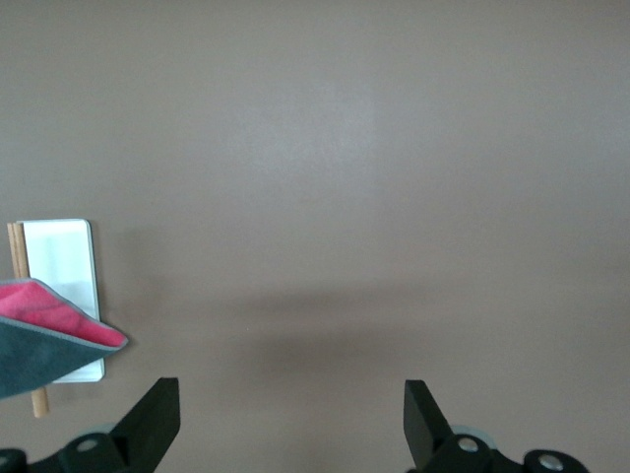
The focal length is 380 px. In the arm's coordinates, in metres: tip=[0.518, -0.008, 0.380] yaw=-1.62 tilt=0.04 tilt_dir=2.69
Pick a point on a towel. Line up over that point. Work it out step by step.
Towel: pixel (49, 339)
Where the gripper would land: (315, 250)
Gap right in the image ≈ -0.315 m
Gap up in the image ≈ -0.084 m
Image right, in the arm's axes = (cos(yaw), sin(yaw)) = (cos(-1.62), sin(-1.62)) = (-0.049, -0.999)
Image up, in the arm's axes = (-sin(yaw), cos(yaw)) = (0.999, -0.049)
Move = gap right × image right + gap up × image up = -0.315 × (-0.049, -0.999) + (-0.084) × (0.999, -0.049) = (-0.068, 0.319) m
Target = tip + move = (0.518, -0.008) + (-0.068, 0.319) = (0.450, 0.311) m
Distance to move = √((-0.068)² + 0.319²) = 0.326 m
Lined up to begin with (within 0.02 m)? 0.326 ≥ 0.02, so no
